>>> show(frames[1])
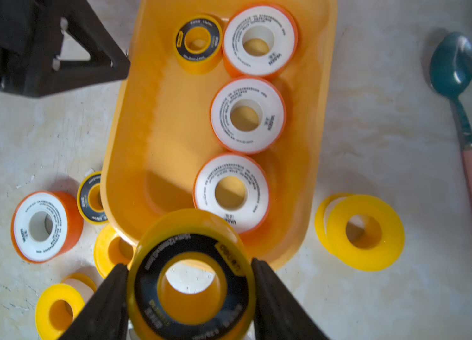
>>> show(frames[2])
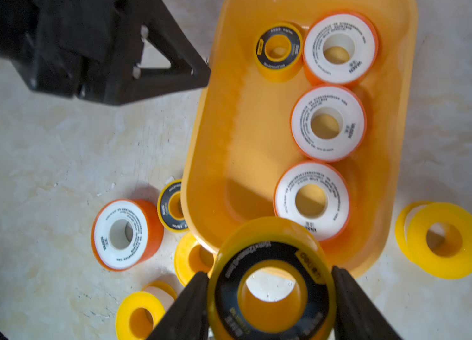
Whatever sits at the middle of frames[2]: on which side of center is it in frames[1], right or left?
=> left
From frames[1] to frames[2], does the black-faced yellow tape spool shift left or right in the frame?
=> right
